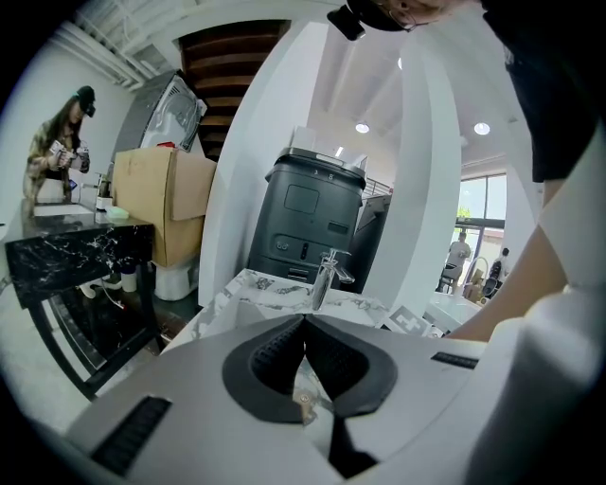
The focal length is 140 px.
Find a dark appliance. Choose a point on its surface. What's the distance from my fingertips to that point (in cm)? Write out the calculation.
Where the fingertips would meet: at (312, 310), depth ≈ 11.0 cm
Dark appliance: at (308, 224), depth ≈ 70.5 cm
Forward = object depth - fingertip depth = 70.5 - 11.0 = 59.5 cm
Right of the fingertips ≈ 1.8 cm
Down from the fingertips ≈ -15.4 cm
Total distance = √(forward² + right² + down²) = √(59.5² + 1.8² + (-15.4)²) = 61.5 cm
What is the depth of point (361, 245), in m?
1.031
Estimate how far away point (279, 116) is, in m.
0.878
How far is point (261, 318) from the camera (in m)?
0.329
